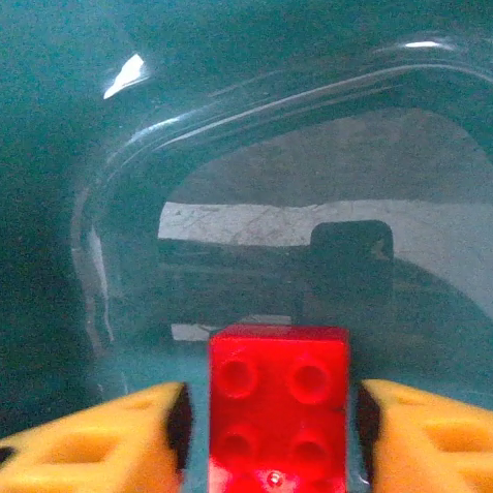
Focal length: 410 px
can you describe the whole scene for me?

a red lego brick with round studs is at the bottom middle, between two orange gripper fingers with dark tips. behind it is a shiny teal surface with a rounded, recessed shape, like the inside of a bin or tray. there are bright glints and some blurry grey and dark reflections on it.

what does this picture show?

it's a close-up of a red lego brick between orange gripper fingers, over a glossy teal container-like surface.

